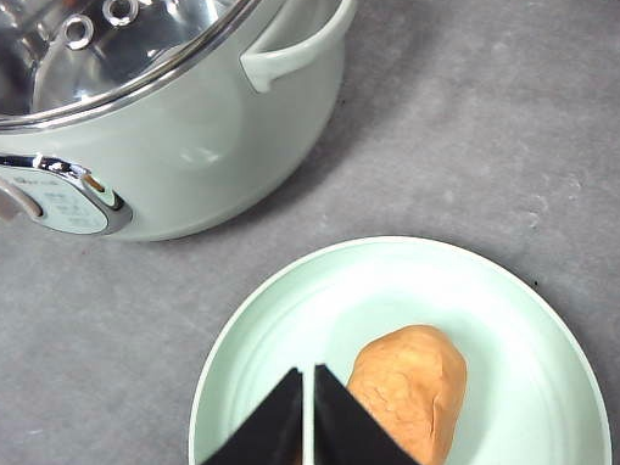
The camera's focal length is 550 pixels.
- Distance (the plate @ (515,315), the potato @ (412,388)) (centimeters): 8
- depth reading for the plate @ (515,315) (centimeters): 28
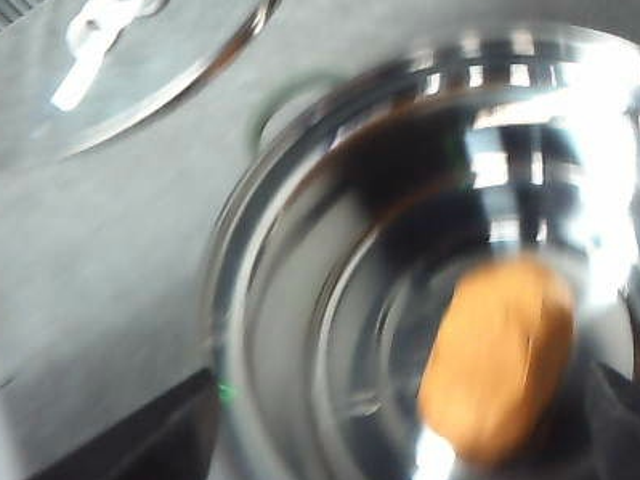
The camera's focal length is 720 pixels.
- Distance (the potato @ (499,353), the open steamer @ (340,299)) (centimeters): 12
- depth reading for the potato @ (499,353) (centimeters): 29
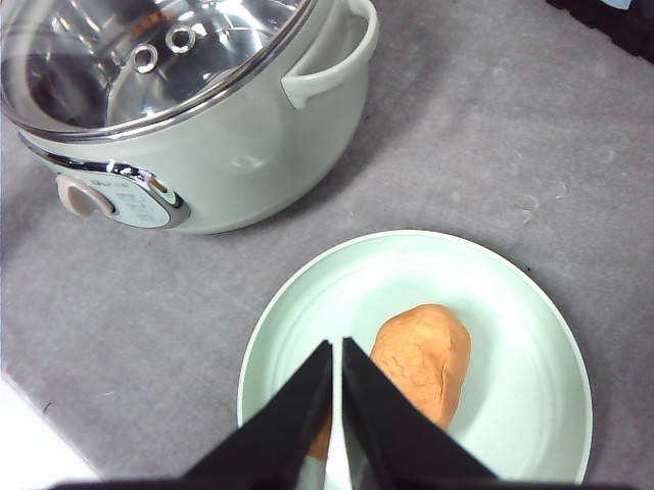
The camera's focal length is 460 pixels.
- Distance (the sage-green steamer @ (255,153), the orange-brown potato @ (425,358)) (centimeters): 16
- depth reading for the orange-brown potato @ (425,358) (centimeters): 24
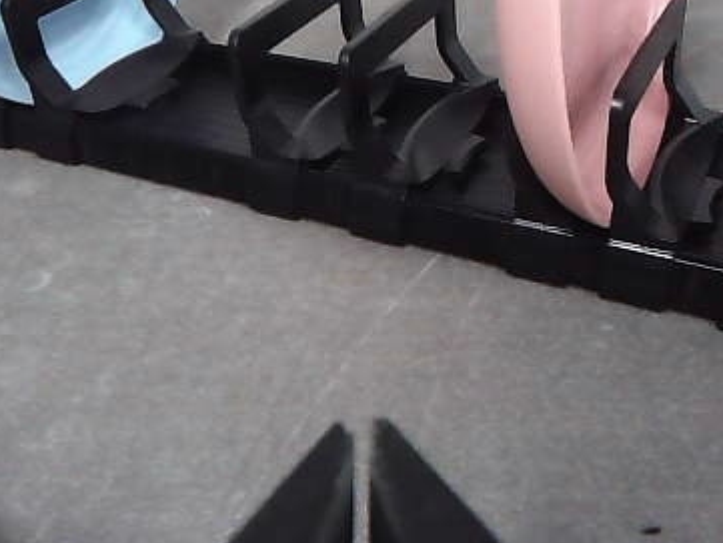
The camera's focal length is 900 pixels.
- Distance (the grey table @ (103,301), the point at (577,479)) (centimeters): 19
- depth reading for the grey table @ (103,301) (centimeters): 35
